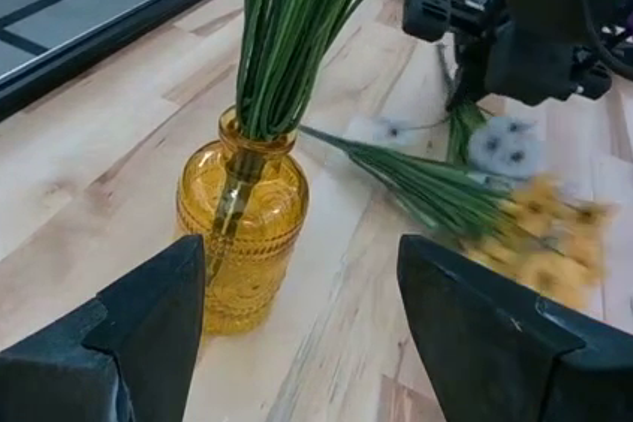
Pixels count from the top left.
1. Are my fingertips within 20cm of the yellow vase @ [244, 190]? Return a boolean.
True
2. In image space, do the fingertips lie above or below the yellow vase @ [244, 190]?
Below
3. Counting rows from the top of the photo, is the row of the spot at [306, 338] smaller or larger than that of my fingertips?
Larger
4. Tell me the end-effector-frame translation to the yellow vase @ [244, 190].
Left: 1.6cm / down: 2.5cm / forward: 10.5cm
